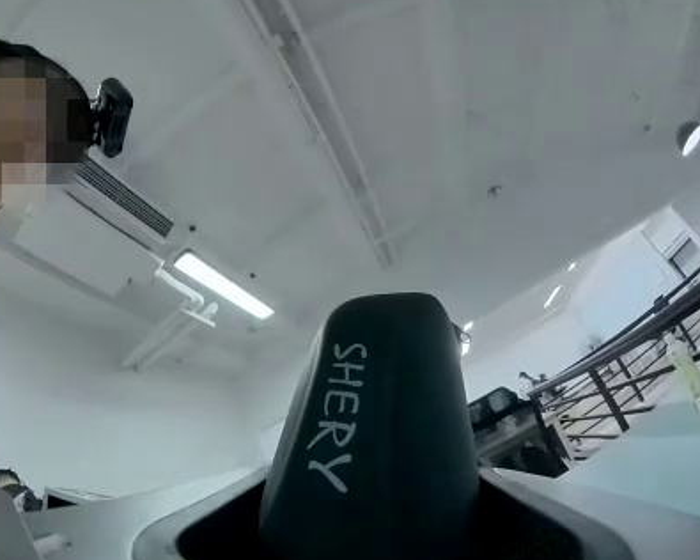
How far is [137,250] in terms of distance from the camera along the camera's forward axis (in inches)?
67.28

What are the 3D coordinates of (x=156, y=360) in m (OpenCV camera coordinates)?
(-2.408, 0.886, 2.852)

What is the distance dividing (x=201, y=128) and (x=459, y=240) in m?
3.307

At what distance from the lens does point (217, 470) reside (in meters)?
2.569

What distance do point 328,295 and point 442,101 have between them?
280.4 centimetres

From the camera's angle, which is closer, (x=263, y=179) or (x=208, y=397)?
(x=263, y=179)

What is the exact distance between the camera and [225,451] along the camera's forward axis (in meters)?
2.893

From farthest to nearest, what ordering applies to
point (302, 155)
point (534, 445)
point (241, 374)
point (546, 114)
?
1. point (241, 374)
2. point (546, 114)
3. point (302, 155)
4. point (534, 445)

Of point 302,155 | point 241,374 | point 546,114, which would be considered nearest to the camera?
point 302,155

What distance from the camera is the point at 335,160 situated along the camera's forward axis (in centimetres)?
244.8

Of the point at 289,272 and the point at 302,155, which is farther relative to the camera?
the point at 289,272

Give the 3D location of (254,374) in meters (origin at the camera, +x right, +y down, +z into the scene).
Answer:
(-1.520, 1.431, 3.905)

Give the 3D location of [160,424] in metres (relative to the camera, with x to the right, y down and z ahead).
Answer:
(-2.156, 1.484, 2.376)

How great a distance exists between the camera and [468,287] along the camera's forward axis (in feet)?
11.681

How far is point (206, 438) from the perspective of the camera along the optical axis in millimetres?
2782

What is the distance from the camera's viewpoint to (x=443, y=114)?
8.804 ft

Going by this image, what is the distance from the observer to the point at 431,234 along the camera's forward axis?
151.15 inches

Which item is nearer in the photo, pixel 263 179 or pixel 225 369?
pixel 263 179

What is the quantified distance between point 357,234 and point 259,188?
1299 millimetres

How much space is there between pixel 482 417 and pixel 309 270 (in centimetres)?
265.6

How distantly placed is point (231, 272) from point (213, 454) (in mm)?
2249

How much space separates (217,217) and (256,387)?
8.528ft

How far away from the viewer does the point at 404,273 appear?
3810 millimetres
